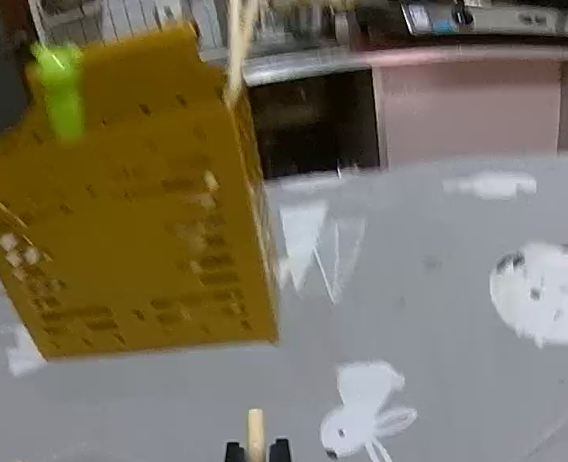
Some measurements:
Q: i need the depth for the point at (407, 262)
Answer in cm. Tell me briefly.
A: Seen from the camera, the point at (407, 262) lies at a depth of 30.0 cm.
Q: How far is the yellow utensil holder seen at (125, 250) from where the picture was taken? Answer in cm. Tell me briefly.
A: The yellow utensil holder seen at (125, 250) sits 23.5 cm from the camera.
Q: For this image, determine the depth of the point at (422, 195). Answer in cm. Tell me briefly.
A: The point at (422, 195) lies at roughly 36.8 cm from the camera.
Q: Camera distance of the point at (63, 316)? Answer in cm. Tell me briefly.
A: From where the picture was taken, the point at (63, 316) is about 25.6 cm away.
